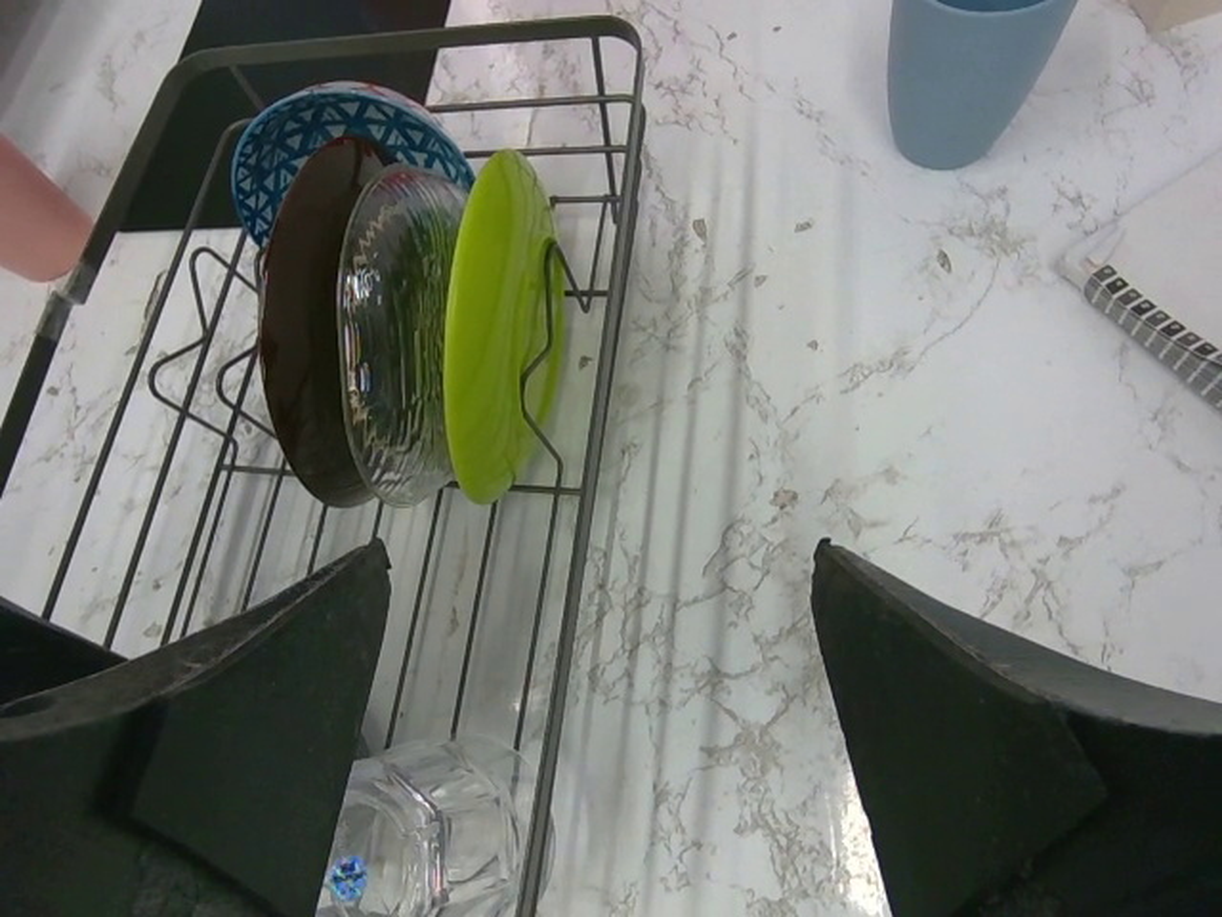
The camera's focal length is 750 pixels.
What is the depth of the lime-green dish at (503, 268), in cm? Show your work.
Physical size ~ 13.6 cm
Edge pixels: (503, 151), (503, 493)
Size in the image = 493 - 151 = 342 px
Depth = focal length * physical size / size in the image = 750 * 13.6 / 342 = 29.8 cm
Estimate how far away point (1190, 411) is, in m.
0.330
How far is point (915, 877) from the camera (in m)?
0.101
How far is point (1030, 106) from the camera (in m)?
0.399
